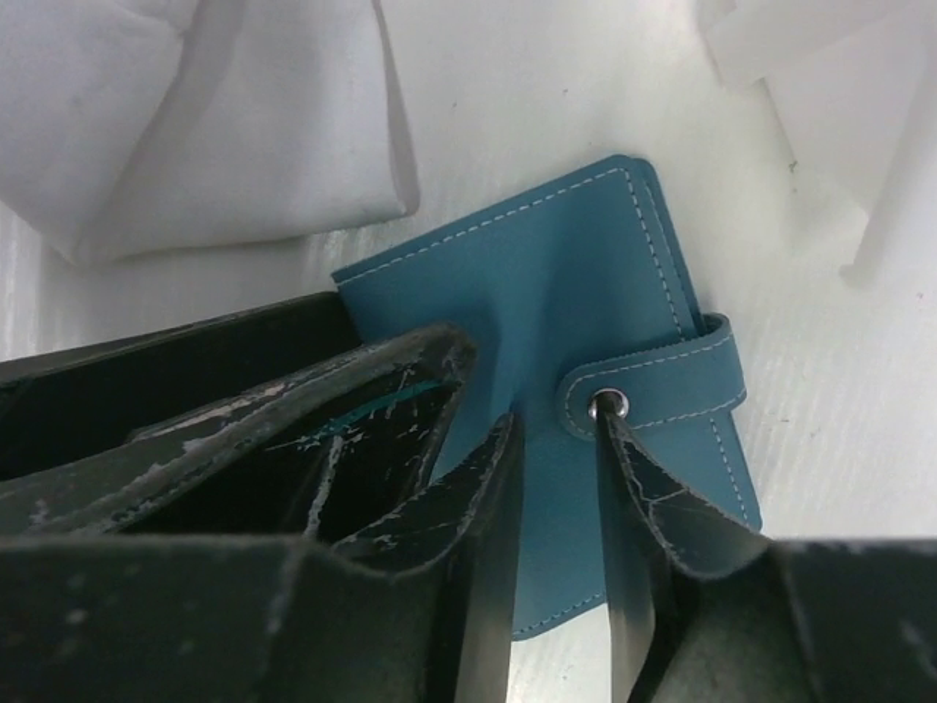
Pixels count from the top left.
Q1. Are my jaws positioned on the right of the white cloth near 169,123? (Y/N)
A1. Y

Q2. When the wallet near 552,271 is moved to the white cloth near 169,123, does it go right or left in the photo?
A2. Left

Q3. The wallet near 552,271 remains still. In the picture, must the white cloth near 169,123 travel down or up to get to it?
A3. Down

